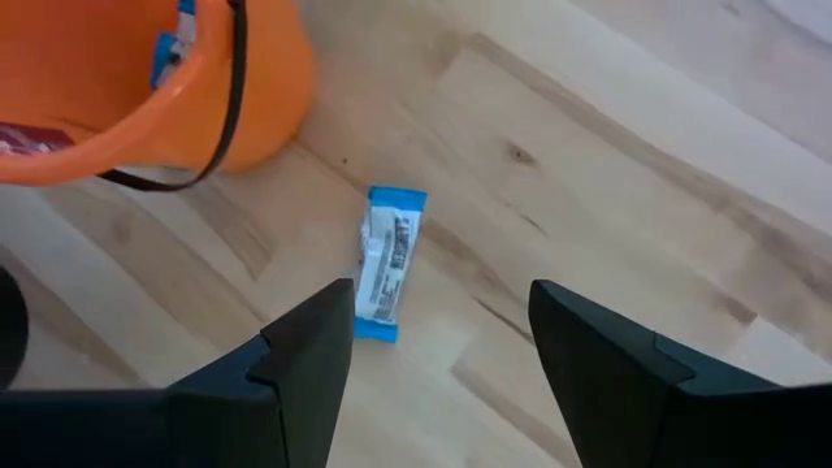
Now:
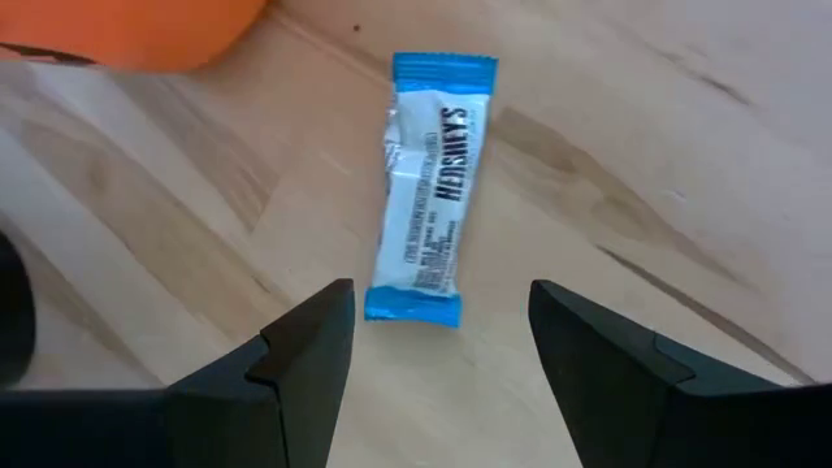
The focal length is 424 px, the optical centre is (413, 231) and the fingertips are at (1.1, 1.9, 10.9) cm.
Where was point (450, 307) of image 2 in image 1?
[391, 331]
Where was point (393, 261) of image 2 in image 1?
[363, 302]
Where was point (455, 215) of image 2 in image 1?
[400, 277]
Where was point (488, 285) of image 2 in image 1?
[414, 318]
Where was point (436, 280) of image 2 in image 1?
[386, 314]
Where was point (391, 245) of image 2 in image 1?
[363, 292]
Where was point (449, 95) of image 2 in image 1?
[400, 210]
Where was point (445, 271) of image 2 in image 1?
[391, 309]
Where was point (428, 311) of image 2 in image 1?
[379, 333]
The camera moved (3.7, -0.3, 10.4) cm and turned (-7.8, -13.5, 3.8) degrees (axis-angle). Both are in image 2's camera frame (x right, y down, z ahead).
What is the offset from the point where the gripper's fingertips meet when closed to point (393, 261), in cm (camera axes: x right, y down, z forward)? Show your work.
Same point in image 1: (363, 302)
Lens distortion: small
Without the rotation = (363, 302) rotated by (7.8, 13.5, -3.8) degrees = (466, 243)
Disparity in x = 466 - 393 = 73 px
Pixels from centre = 466 - 413 = 53 px
Depth = (focal length × move right - pixels from centre × move ahead) / disparity = (424 × 3.7 - 53 × 10.4) / 73 = (1568.8 - 551.2) / 73 = 1017.6 / 73 = 13.9 cm
Right of the camera = (x - centre x) × depth / focal length = (393 - 413) × 13.9 / 424 = -0.7 cm
Down from the camera = (y - centre y) × depth / focal length = (261 - 231) × 13.9 / 424 = 1.0 cm
From the fingertips = (right, down, depth) - fingertips = (-0.7, 1.0, 13.9) - (1.1, 1.9, 10.9) = (-1.8, -0.9, 3.0) cm
If I closed now, would that point be between the fingertips? no
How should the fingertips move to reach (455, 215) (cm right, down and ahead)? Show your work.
Same point in image 1: (400, 277)
Lens distortion: small
Without the rotation = (400, 277) rotated by (7.8, 13.5, -3.8) degrees = (502, 217)
Disparity in x = 502 - 455 = 47 px
Pixels from centre = 502 - 413 = 89 px
Depth = (focal length × move right - pixels from centre × move ahead) / disparity = (424 × 3.7 - 89 × 10.4) / 47 = (1568.8 - 925.6) / 47 = 643.2 / 47 = 13.7 cm
Right of the camera = (x - centre x) × depth / focal length = (455 - 413) × 13.7 / 424 = 1.4 cm
Down from the camera = (y - centre y) × depth / focal length = (215 - 231) × 13.7 / 424 = -0.5 cm
From the fingertips = (right, down, depth) - fingertips = (1.4, -0.5, 13.7) - (1.1, 1.9, 10.9) = (0.3, -2.4, 2.8) cm
If I closed now, would that point be between the fingertips? no
